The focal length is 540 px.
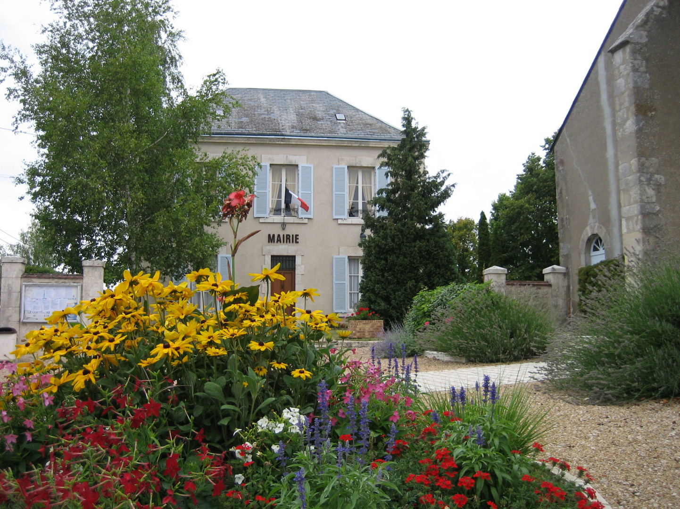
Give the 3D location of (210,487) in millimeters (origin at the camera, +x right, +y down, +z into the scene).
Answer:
(-496, 892, 2057)

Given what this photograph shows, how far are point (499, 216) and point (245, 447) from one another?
28909 millimetres

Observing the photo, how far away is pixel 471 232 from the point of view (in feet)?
109

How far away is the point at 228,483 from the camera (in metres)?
2.18

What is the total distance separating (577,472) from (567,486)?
0.38 metres

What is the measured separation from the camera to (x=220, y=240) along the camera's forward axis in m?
14.1

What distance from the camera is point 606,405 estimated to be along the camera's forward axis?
4.15 m

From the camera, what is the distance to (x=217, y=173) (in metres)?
13.9

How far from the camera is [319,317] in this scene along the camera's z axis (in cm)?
273

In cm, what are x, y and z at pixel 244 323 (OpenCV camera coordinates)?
(-45, 32, 251)

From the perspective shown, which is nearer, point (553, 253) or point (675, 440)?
point (675, 440)

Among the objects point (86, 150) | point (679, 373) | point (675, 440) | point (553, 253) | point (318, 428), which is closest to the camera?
point (318, 428)

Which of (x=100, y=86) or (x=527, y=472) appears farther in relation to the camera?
(x=100, y=86)

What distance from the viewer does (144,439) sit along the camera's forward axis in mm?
2051

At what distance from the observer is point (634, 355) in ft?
14.2

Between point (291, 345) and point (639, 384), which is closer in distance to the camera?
point (291, 345)

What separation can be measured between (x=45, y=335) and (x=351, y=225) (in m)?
13.6

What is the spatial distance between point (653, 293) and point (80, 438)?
170 inches

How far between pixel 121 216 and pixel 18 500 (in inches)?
453

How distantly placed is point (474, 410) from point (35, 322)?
9.46m

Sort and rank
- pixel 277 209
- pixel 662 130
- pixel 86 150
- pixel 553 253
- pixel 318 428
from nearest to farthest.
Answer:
pixel 318 428 < pixel 662 130 < pixel 86 150 < pixel 277 209 < pixel 553 253

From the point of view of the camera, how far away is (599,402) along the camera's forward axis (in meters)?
4.26

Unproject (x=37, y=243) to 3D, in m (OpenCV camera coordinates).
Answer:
(-17.74, -0.62, 31.42)
